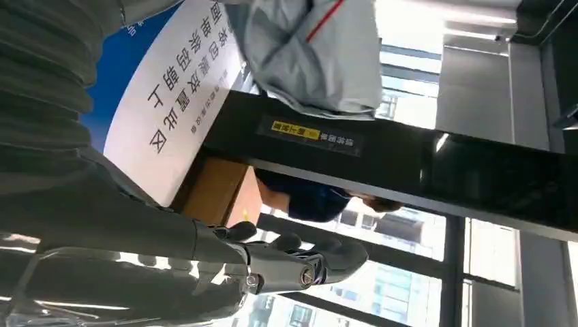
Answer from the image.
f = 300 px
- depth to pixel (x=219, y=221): 49.0cm
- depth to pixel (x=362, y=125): 51.0cm
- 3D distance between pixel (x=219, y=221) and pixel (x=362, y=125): 29.2cm
